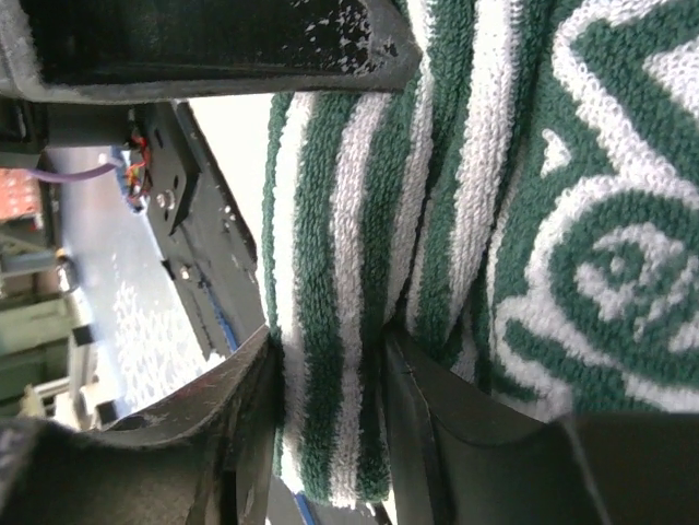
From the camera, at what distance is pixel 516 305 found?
116 mm

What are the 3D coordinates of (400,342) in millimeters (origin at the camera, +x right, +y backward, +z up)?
(13, -120, -20)

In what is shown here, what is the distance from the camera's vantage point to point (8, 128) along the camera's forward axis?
266mm

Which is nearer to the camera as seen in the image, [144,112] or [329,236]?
[329,236]

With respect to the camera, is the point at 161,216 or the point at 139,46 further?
the point at 161,216

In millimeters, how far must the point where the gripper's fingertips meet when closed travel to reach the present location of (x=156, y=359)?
339

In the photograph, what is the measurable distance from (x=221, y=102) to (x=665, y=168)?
0.218m

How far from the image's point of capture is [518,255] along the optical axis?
0.374ft

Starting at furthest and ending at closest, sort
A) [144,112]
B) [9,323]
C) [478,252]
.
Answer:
1. [9,323]
2. [144,112]
3. [478,252]

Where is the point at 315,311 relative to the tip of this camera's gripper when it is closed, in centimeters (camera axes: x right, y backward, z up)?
(-0.4, 2.8, 0.9)

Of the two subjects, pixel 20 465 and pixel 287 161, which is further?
pixel 287 161

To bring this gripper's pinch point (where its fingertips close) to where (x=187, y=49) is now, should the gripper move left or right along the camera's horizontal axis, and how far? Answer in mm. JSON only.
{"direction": "left", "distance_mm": 30}

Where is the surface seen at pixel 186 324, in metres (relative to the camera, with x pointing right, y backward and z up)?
(-0.121, -0.350, -0.046)

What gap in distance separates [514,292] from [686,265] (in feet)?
0.118

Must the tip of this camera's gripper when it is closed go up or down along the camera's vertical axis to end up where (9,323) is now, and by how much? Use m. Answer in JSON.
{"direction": "down", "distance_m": 0.547}

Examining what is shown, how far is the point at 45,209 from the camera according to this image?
67.7cm

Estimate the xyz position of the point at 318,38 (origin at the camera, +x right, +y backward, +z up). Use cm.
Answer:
(-0.7, -10.4, 4.9)

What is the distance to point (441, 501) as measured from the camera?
0.202 ft

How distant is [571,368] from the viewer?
107mm

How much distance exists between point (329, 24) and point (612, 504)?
0.101 m

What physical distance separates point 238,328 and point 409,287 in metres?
0.183

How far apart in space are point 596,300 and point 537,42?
0.189ft

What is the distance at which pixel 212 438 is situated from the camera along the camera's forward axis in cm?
6.7

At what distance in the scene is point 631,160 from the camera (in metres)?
0.093

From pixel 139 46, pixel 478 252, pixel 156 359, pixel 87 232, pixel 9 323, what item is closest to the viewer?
pixel 139 46

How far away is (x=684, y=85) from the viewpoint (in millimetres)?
85
